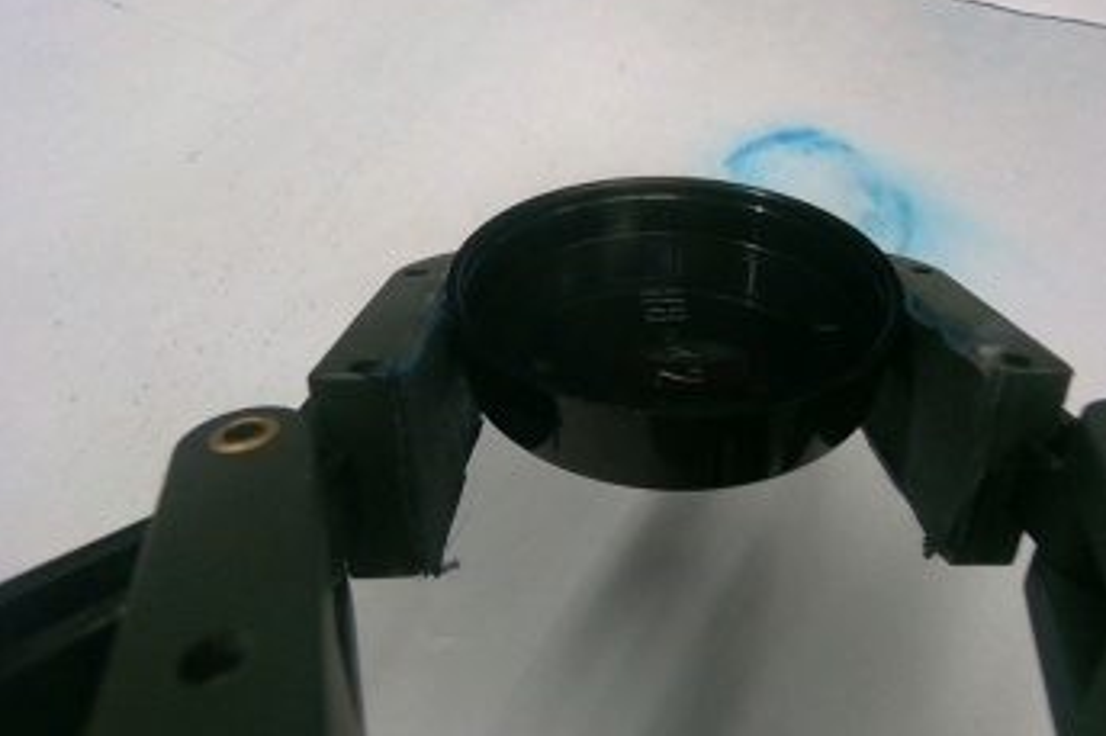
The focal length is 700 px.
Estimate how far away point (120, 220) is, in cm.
18.8
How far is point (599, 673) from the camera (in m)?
0.12
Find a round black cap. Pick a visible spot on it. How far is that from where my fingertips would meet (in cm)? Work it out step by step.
Where the fingertips would meet: at (658, 320), depth ~ 10.8 cm
Round black cap: at (676, 351), depth ~ 9.3 cm
Ahead = object depth - fingertip depth = 9.3 - 10.8 = -1.5 cm
Right of the fingertips ~ 0.2 cm
Down from the fingertips ~ 0.5 cm
Total distance = sqrt(ahead**2 + right**2 + down**2) = sqrt((-1.5)**2 + 0.2**2 + 0.5**2) = 1.6 cm
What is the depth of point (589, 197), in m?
0.09
